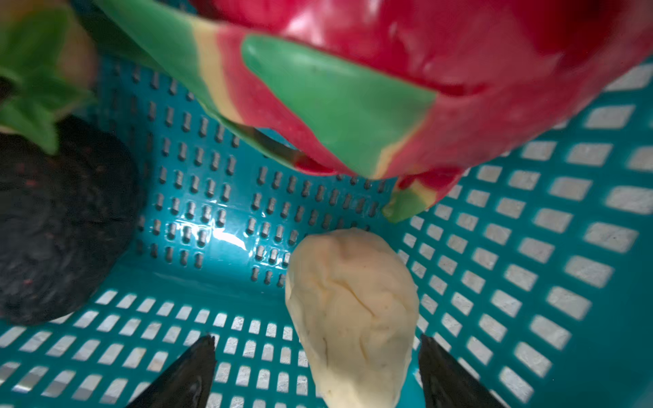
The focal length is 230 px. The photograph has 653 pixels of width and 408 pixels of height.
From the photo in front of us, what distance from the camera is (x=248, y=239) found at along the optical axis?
0.485 ft

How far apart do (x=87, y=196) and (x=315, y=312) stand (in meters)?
0.110

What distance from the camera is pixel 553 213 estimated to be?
0.086m

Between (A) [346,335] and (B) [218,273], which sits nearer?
(A) [346,335]

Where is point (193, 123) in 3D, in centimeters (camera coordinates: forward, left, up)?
(12.7, 7.0, 4.6)

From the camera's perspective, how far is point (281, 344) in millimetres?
141

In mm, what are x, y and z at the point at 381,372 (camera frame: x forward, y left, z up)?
(100, -28, -66)

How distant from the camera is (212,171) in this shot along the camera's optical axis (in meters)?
0.135

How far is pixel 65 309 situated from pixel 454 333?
0.612 ft

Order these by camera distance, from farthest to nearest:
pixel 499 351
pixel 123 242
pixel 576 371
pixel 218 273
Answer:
1. pixel 218 273
2. pixel 123 242
3. pixel 499 351
4. pixel 576 371

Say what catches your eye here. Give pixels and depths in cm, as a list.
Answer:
- dark oval fruit (53,218): 8.7 cm

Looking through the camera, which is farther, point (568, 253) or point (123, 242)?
point (123, 242)

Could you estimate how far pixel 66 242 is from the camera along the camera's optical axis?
0.303 feet

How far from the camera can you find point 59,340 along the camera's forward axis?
109mm

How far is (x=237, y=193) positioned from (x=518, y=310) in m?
0.146

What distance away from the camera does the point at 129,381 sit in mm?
106

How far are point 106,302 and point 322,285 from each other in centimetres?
12.7

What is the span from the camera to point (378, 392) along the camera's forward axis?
0.326ft
